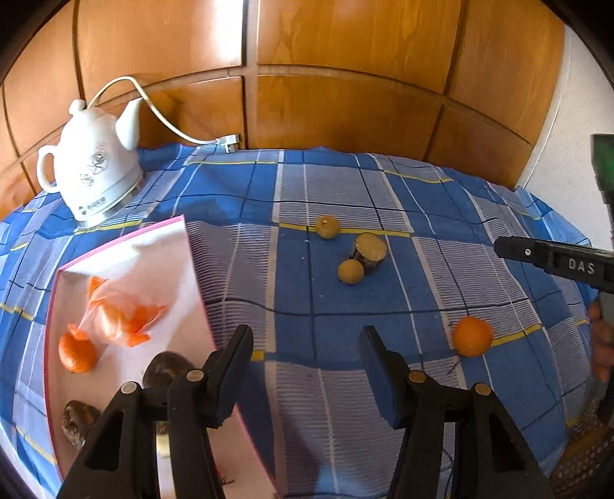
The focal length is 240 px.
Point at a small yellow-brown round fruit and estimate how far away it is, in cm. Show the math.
Position in the image: (350, 271)
Edge pixels: (337, 271), (363, 271)
Apparent size = 363 - 337 = 26 px
Real size ~ 2.5 cm
Distance from the camera = focal length * real size / apparent size = 240 * 2.5 / 26 = 23.1 cm
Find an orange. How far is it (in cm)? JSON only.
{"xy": [472, 336], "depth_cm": 16.2}
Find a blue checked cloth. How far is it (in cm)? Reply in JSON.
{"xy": [250, 207], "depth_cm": 27.5}
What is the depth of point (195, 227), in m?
0.246
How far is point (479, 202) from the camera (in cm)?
36.5
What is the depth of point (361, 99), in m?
0.343
